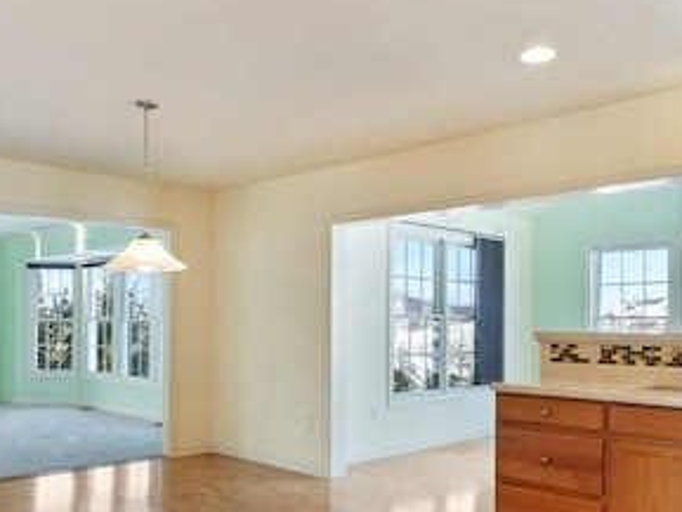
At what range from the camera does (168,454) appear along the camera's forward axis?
632 centimetres

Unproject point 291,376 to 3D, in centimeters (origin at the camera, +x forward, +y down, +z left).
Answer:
(592, 105, 42)

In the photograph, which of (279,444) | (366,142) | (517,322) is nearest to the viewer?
(366,142)

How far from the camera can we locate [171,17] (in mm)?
3018

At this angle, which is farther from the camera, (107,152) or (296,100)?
(107,152)

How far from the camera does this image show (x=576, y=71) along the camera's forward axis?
11.6 ft

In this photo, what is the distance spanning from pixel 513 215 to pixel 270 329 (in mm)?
3521

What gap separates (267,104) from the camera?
4147 millimetres

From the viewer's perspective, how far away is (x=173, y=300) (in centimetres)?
650

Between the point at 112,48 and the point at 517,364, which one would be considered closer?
the point at 112,48

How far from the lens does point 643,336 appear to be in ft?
12.5

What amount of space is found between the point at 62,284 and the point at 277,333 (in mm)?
5698

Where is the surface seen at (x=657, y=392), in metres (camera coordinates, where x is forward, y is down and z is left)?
(3.30, 0.67, -1.53)

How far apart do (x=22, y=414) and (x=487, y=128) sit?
7.64 m

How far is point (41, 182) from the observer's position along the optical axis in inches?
229

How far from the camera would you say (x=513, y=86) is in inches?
148

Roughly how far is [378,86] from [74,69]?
153 centimetres

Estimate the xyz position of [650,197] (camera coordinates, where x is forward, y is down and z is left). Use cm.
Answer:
(793, -63, -347)

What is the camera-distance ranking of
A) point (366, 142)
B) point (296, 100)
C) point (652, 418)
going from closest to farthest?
point (652, 418), point (296, 100), point (366, 142)

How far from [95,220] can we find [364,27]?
3864 millimetres

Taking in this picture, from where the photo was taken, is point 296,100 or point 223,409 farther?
point 223,409

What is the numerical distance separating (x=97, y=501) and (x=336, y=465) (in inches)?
72.8

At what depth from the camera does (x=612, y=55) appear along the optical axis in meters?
3.32
